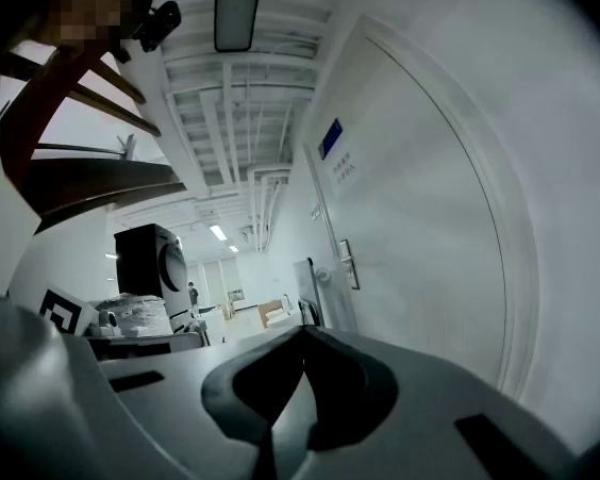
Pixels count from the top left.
For this image, determine the depth of the spot at (255, 110).
Looks like 1.28 meters.
What is the direct line distance between the spot at (287, 261) and the spot at (289, 317)?
Just about 1.01 meters.
The spot at (221, 290) or the spot at (287, 261), farther from camera?
Probably the spot at (221, 290).
Depth of the spot at (289, 317) from the viewer?
It's about 2.61 meters away.
Length of the straight line joining the spot at (221, 290) and the spot at (217, 228)?
I'd say 2.45 meters.
